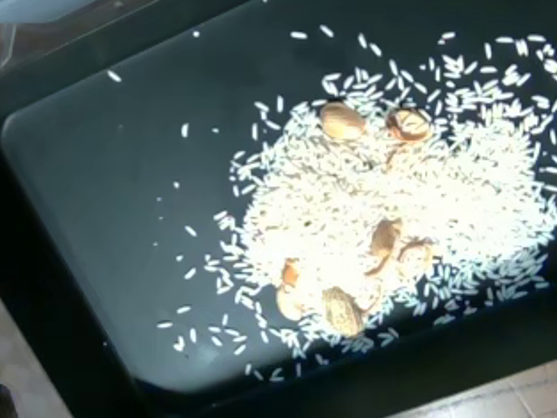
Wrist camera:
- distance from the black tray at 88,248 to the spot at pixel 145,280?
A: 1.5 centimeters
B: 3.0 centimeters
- B
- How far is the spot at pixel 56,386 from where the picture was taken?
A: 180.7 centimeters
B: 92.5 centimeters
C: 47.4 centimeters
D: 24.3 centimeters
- D
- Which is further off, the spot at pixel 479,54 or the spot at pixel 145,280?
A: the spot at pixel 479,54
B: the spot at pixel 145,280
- B
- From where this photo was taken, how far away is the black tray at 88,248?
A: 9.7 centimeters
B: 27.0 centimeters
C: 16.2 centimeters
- B
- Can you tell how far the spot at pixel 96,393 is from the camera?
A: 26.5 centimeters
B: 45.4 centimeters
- A
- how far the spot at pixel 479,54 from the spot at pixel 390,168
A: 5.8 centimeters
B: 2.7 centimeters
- A
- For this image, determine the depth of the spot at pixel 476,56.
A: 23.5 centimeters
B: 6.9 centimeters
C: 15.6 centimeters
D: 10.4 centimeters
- A
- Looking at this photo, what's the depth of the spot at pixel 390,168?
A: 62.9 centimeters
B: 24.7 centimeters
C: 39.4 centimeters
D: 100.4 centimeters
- B
